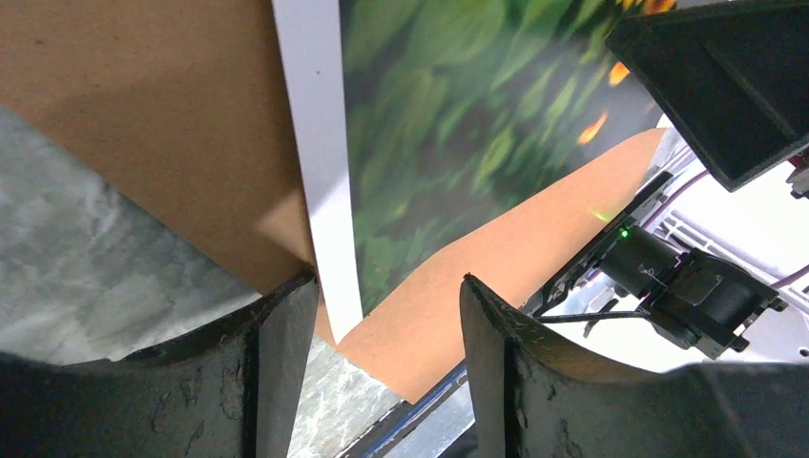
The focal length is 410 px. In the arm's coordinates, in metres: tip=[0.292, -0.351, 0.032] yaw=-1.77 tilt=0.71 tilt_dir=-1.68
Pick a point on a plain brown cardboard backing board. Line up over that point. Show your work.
Plain brown cardboard backing board: at (143, 114)
Where the gripper would land: (362, 255)
Offset right in the picture ≈ -0.046 m
Offset up in the picture ≈ 0.077 m
Picture right, in the arm's axes = (cos(yaw), sin(yaw)) = (cos(-1.77), sin(-1.77)) = (-0.198, -0.980)
Picture up, in the arm's axes = (-sin(yaw), cos(yaw)) = (0.980, -0.198)
Move = offset right × picture right + offset up × picture up = -0.046 × (-0.198, -0.980) + 0.077 × (0.980, -0.198) = (0.085, 0.030) m
New position = tip + move = (0.292, -0.351) + (0.085, 0.030) = (0.377, -0.321) m
Length of the move = √(0.085² + 0.030²) = 0.090 m
Already lined up (within 0.02 m)? 0.090 ≥ 0.02, so no
